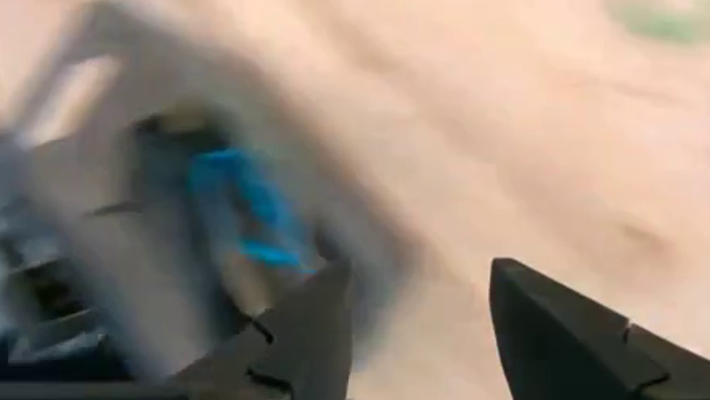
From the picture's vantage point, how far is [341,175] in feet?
0.895

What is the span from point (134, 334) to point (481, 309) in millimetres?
217

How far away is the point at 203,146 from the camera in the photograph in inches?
12.00

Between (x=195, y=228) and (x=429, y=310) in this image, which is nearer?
(x=429, y=310)

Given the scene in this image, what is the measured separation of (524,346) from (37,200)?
0.299 m

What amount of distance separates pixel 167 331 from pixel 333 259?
12.3cm

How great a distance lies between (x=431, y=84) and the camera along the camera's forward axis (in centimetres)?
25.4

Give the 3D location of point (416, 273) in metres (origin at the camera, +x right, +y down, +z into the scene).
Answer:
(0.031, 0.037, 0.261)

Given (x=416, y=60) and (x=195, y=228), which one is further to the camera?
(x=195, y=228)

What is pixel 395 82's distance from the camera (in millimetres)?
260

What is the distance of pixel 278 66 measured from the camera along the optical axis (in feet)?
0.933

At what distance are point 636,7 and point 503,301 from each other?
0.185m

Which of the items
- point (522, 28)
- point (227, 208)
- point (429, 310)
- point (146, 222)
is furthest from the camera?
point (146, 222)

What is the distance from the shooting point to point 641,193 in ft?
0.728

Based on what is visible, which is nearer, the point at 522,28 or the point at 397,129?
the point at 522,28

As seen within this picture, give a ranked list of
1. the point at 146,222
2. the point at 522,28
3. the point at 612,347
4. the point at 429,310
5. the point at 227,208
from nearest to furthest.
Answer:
1. the point at 612,347
2. the point at 522,28
3. the point at 429,310
4. the point at 227,208
5. the point at 146,222

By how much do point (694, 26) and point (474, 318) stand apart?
161 mm

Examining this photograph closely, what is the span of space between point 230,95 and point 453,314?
0.171 meters

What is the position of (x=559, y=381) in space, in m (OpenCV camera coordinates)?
(0.030, 0.027, 0.076)

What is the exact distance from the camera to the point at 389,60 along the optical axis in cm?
26.1

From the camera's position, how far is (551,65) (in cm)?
23.3

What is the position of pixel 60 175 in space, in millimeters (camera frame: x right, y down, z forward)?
(-168, -14, 300)

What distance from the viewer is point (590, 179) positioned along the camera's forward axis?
229 millimetres
